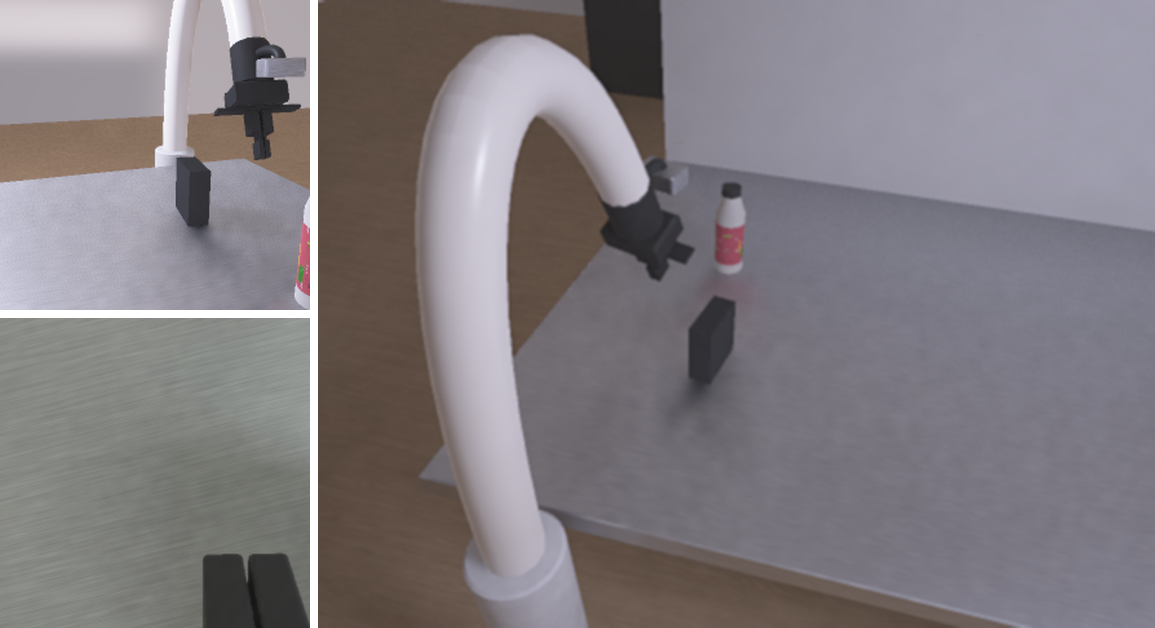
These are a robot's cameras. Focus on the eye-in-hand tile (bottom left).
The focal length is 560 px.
Q: What depth does the camera see the surface at 209,441 at?
A: 20.6cm.
Q: Depth to the surface at 260,549, please.
A: 20.2cm.
Q: How far away from the viewer does the surface at 244,443 sit?
A: 20.4cm.
